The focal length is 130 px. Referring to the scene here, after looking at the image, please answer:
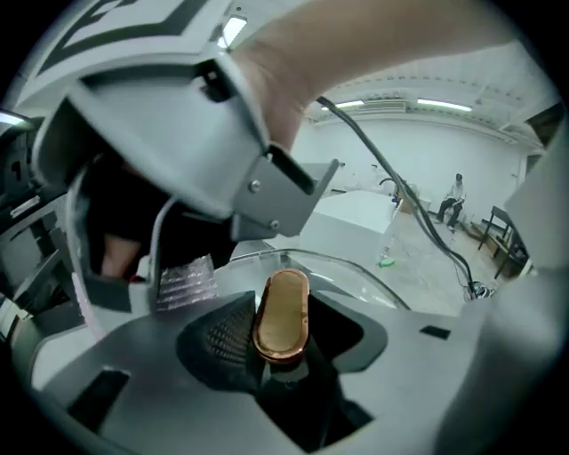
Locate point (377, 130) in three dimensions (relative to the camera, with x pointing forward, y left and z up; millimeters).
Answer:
(2899, -2717, 2789)

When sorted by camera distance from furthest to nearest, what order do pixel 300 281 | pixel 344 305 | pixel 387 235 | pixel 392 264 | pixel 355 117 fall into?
pixel 355 117
pixel 392 264
pixel 387 235
pixel 300 281
pixel 344 305

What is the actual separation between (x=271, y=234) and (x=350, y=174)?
487.7 centimetres

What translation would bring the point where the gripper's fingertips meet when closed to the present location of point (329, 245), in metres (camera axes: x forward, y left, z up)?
(0.947, -0.369, -0.103)

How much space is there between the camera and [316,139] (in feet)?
14.413

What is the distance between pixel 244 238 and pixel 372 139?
4792mm

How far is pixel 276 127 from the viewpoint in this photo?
0.077 m

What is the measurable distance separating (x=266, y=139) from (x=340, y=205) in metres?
1.253

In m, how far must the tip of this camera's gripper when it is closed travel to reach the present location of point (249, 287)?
0.098

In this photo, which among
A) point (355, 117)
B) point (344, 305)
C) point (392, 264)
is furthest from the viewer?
point (355, 117)

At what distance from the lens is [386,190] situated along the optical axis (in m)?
3.330

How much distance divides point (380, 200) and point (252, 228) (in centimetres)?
183.7

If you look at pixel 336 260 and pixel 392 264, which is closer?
pixel 336 260

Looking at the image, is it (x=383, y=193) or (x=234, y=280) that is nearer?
(x=234, y=280)

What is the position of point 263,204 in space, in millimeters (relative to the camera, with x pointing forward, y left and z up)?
(77, 11, 13)

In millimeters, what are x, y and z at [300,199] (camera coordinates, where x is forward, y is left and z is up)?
(90, -12, 19)

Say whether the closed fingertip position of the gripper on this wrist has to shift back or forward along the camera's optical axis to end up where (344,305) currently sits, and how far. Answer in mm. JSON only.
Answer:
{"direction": "back", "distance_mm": 55}

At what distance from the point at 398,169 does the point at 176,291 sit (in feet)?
15.176

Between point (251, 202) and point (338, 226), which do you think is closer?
point (251, 202)

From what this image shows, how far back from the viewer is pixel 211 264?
101 millimetres

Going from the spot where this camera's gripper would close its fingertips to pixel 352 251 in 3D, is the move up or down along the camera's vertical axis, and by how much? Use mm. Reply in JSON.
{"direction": "down", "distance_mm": 131}

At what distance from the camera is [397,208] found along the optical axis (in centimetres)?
115.1

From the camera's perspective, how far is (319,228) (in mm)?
1085

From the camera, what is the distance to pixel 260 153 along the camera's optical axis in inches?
2.74

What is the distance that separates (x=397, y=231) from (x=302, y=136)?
156.16 inches

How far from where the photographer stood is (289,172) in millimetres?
95

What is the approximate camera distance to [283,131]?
0.081m
